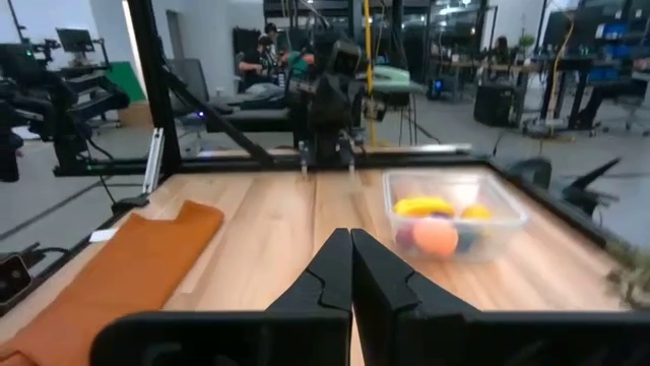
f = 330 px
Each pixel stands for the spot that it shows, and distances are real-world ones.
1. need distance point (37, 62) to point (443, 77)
4.887 m
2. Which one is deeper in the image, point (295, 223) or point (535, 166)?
Point (535, 166)
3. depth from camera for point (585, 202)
0.969 m
